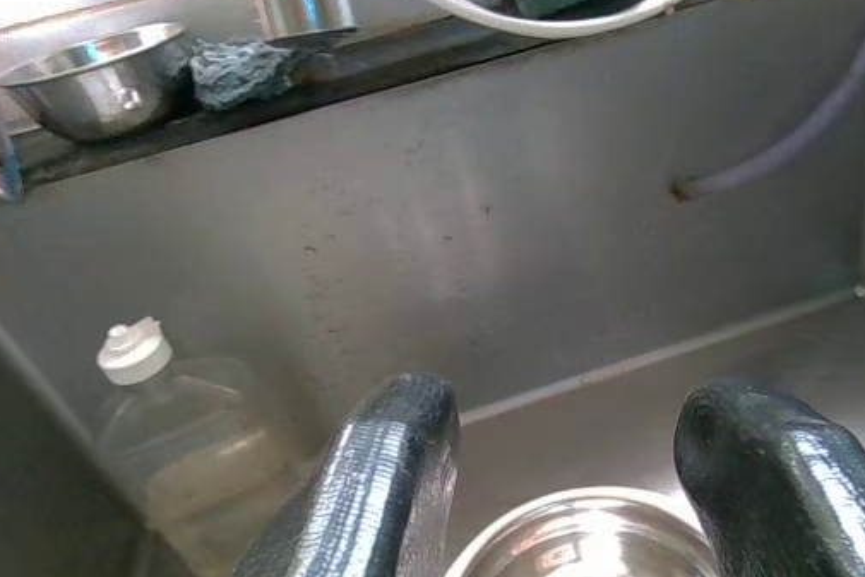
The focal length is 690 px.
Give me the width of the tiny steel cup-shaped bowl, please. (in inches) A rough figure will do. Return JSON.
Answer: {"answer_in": 3}
